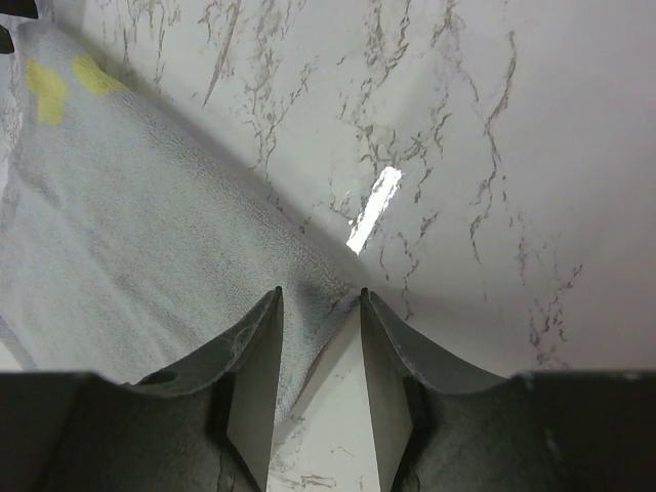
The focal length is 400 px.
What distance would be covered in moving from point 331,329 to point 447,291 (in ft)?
0.15

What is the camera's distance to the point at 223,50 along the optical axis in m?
0.17

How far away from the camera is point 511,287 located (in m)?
0.13

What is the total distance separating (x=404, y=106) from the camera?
0.14m

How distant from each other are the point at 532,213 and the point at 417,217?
36 millimetres

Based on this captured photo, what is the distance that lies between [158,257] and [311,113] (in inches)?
4.27

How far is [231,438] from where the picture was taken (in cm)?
7.0

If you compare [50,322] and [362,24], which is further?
[50,322]

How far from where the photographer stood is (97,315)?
0.24 m

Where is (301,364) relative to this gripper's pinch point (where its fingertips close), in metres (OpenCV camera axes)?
(-0.008, 0.027, 0.015)

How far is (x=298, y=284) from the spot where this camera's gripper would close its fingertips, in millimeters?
15

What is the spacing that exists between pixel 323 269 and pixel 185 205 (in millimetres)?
78

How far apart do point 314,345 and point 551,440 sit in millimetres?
131

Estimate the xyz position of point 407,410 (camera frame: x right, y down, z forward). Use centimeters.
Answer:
(1.4, 2.7, 6.7)

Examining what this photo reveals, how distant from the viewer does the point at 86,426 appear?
3.5cm

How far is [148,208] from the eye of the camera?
0.20 metres

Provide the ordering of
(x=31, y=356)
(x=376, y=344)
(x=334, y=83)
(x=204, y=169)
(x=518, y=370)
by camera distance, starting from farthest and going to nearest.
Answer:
(x=31, y=356)
(x=204, y=169)
(x=334, y=83)
(x=518, y=370)
(x=376, y=344)

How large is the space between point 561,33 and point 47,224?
0.29 meters

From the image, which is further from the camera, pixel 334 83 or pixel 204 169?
pixel 204 169

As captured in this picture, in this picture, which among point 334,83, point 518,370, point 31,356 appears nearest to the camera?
point 518,370

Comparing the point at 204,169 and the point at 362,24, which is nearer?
the point at 362,24

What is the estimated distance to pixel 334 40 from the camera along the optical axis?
14.8 centimetres

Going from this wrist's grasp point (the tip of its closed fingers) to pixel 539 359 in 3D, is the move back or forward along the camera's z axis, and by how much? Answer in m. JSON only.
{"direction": "back", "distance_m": 0.024}

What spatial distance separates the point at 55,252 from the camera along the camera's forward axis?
253mm

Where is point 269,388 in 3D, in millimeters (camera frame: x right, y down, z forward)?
(-16, 40, 112)

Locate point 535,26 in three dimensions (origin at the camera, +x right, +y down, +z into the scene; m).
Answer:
(0.061, -0.064, 0.116)

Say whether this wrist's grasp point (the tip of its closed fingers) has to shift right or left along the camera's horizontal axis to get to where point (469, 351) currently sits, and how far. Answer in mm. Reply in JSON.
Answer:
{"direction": "right", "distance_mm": 51}
